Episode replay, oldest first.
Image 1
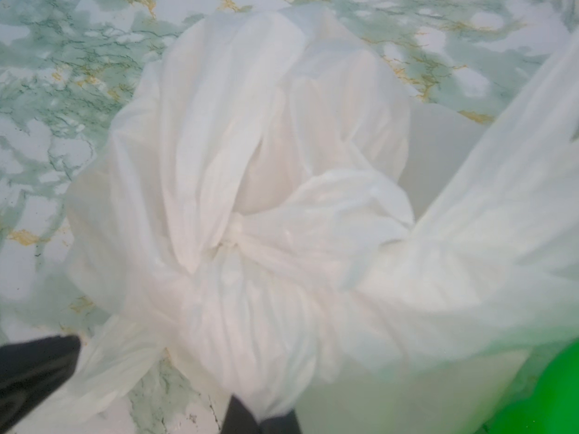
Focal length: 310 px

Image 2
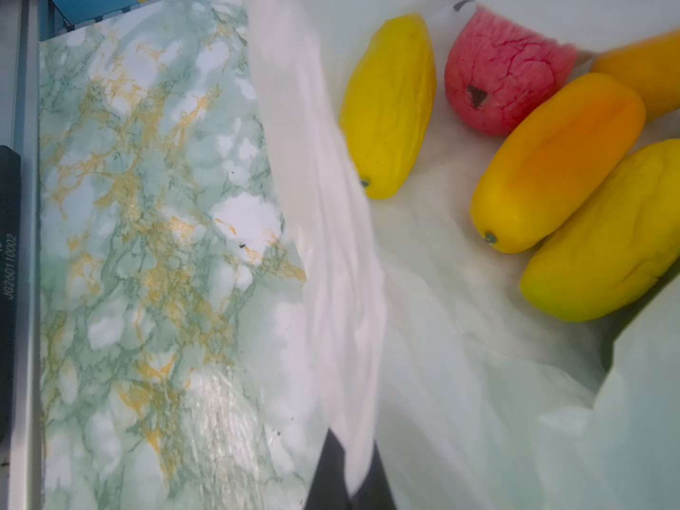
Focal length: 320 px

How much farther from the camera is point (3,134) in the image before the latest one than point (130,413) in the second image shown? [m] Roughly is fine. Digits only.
0.09
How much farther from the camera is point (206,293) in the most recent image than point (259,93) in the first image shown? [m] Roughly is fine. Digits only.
0.10
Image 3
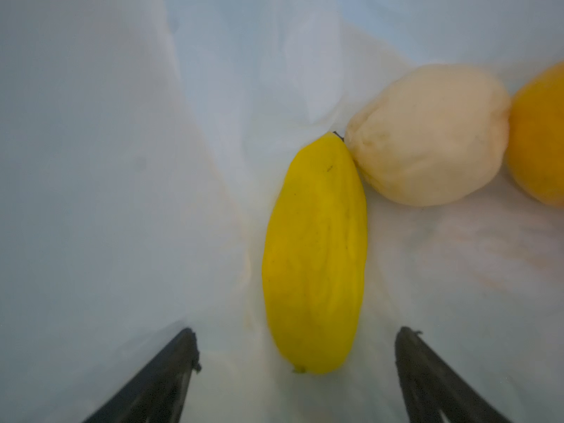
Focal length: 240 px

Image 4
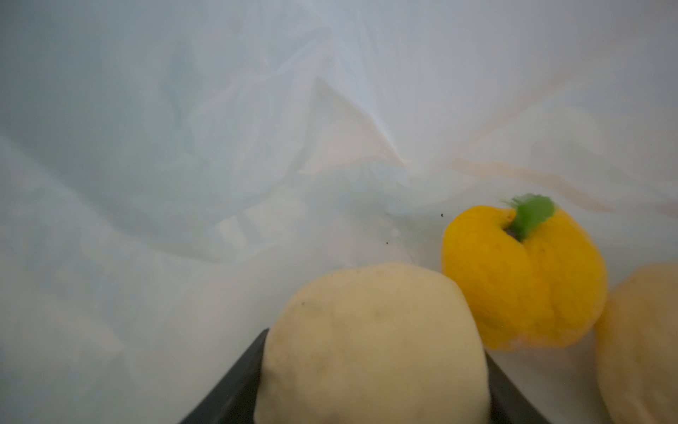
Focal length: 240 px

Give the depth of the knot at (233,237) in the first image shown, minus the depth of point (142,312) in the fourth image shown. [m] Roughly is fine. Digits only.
-0.08
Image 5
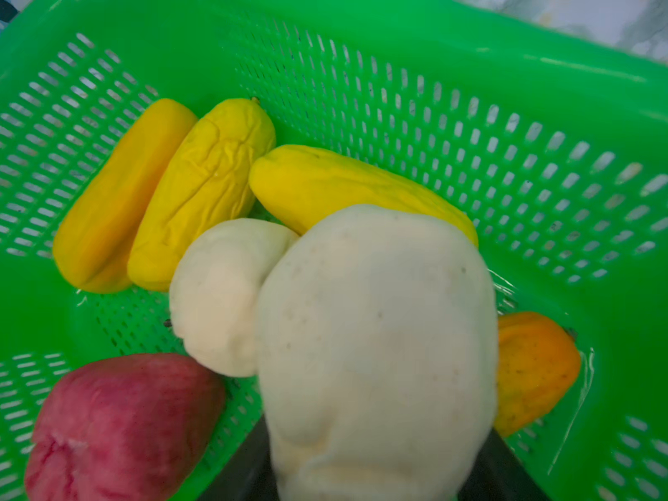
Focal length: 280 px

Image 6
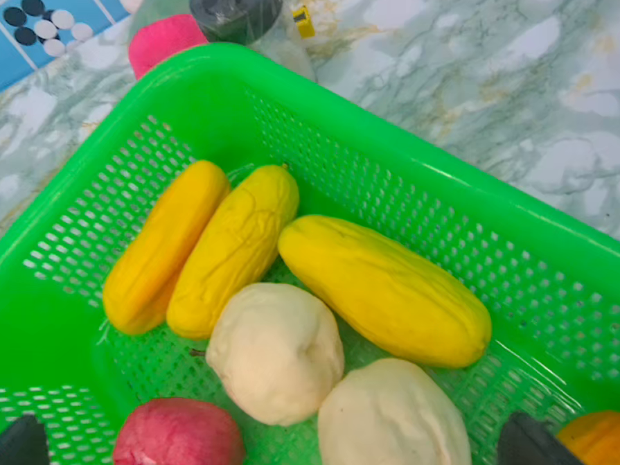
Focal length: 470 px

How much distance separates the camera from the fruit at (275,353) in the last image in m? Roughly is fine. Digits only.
0.24
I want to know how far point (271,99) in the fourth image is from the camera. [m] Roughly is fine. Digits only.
0.30
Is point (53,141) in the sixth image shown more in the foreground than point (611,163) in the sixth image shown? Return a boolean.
false
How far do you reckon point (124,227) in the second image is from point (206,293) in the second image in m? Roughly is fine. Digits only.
0.08
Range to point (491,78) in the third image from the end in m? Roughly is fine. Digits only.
0.29
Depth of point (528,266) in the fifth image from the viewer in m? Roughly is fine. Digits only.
0.13
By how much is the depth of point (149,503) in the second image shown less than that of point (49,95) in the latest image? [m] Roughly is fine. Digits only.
0.32
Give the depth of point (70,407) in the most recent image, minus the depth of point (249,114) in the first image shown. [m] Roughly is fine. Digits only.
0.21
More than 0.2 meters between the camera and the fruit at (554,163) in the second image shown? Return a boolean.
false
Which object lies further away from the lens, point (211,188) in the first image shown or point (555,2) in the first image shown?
point (555,2) in the first image shown
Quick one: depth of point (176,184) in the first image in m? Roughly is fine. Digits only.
0.08
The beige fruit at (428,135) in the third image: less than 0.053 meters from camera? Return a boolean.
false
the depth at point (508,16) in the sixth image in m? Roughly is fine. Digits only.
0.35
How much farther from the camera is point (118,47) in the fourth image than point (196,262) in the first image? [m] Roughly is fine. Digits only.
0.17
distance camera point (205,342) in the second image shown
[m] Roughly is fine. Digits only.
0.18
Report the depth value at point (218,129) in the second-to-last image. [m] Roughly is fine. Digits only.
0.17
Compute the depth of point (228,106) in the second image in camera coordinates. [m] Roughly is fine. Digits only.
0.25
